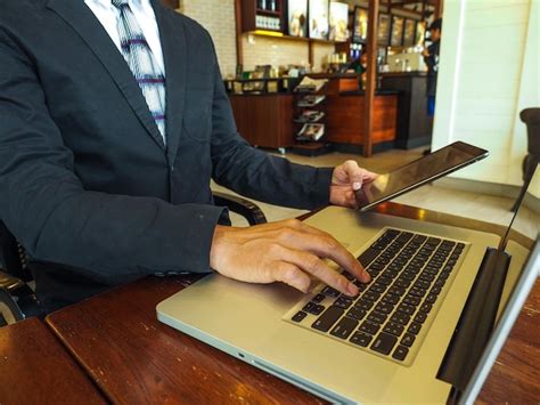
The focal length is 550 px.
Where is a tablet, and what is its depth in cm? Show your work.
Pixel: (418, 173)
Opposite edges: (357, 200), (479, 147)
Size in the image = √((479 − 357)² + (200 − 147)²) = 133 px
Physical size ≈ 22.9 cm
Distance = focal length × physical size ÷ size in the image = 550 × 22.9 ÷ 133 = 94.7 cm
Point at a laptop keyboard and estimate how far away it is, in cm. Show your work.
Pixel: (385, 294)
Opposite edges: (328, 335), (465, 244)
Size in the image = √((465 − 328)² + (335 − 244)²) = 164 px
Physical size ≈ 20.4 cm
Distance = focal length × physical size ÷ size in the image = 550 × 20.4 ÷ 164 = 68.4 cm
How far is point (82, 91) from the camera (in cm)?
91.3
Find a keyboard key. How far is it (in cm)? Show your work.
Pixel: (328, 318)
Opposite edges: (313, 327), (342, 308)
Size in the image = √((342 − 313)² + (327 − 308)²) = 35 px
Physical size ≈ 4.1 cm
Distance = focal length × physical size ÷ size in the image = 550 × 4.1 ÷ 35 = 64.4 cm
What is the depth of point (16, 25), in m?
0.868
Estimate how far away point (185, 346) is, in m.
0.649
